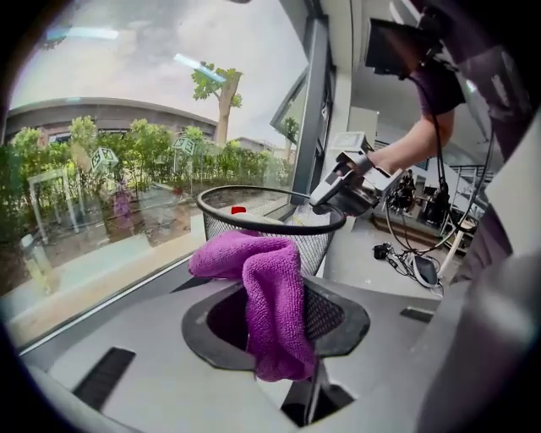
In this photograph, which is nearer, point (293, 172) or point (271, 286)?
point (271, 286)

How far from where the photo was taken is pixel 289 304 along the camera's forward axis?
8.2 cm

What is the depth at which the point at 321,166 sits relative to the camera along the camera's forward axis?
1551 mm

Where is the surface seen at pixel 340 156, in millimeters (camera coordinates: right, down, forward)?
(136, -120, 222)

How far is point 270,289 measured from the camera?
88 mm

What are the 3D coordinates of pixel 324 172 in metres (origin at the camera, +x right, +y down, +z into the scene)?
(0.694, -0.578, 1.576)

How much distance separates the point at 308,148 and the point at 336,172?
2.608 ft

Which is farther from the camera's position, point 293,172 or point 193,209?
point 293,172

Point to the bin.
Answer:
(253, 195)

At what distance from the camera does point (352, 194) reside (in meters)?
0.244

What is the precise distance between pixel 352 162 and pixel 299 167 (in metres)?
0.786

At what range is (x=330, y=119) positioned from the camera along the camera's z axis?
1388 mm

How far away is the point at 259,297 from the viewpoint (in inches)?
3.34

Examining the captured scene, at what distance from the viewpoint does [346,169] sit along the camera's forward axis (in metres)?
0.223

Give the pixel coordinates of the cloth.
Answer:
(271, 287)

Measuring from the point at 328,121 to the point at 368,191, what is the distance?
1.799 metres

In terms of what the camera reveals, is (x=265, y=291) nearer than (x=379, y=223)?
Yes

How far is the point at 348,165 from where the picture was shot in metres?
0.220

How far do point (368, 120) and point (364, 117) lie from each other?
6.6 cm
